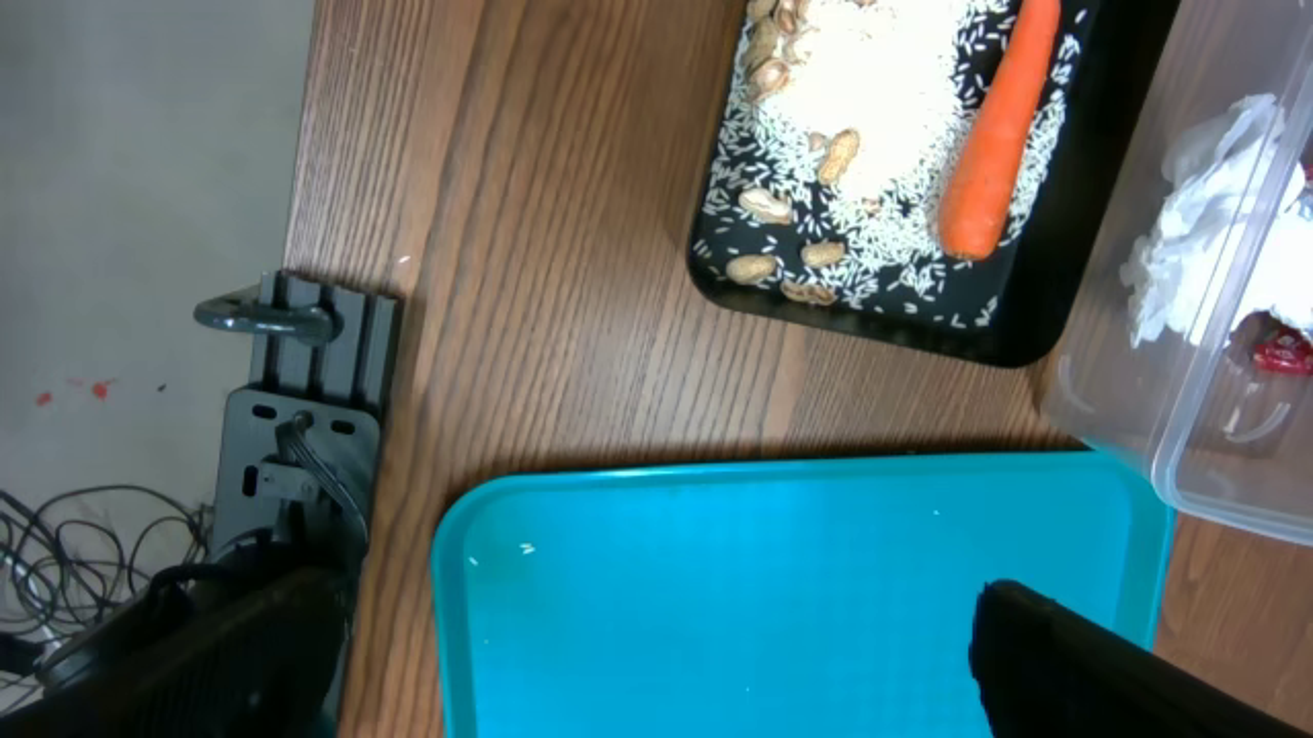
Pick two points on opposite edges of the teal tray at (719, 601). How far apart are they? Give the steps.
Real span ~ 41.6 cm
Edge pixels: (437, 608), (1161, 590)
Apparent span = sqrt((1161 - 437)**2 + (608 - 590)**2) = 724 px
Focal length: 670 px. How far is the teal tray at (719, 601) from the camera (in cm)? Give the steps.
Distance = focal length * real span / apparent span = 670 * 41.6 / 724 = 38.5 cm
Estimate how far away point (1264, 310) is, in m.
0.35
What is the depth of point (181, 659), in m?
0.07
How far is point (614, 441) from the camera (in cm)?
35.1
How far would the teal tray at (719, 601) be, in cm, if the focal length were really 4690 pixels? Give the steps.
Distance = focal length * real span / apparent span = 4690 * 41.6 / 724 = 269.5 cm
